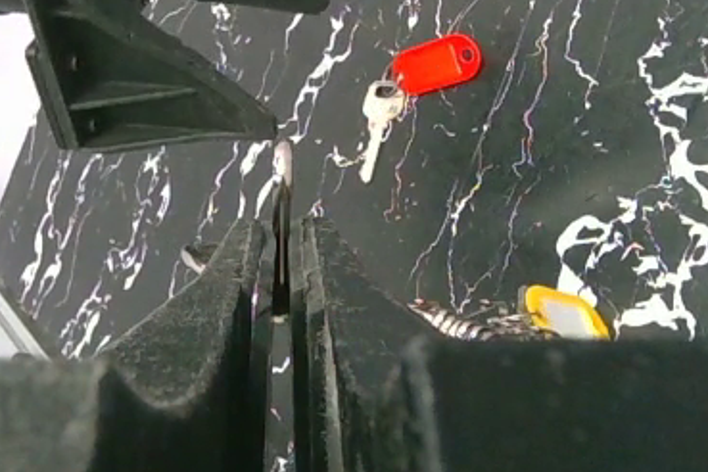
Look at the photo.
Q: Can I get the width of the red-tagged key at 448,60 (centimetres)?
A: roughly 2.3 cm
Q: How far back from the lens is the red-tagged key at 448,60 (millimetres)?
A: Its depth is about 348 mm.
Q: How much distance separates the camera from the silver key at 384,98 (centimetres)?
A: Depth: 38.6 cm.
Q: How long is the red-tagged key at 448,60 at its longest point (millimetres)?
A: Roughly 44 mm.
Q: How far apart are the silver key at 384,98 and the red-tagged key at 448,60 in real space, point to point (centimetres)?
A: Somewhere around 4.8 cm.
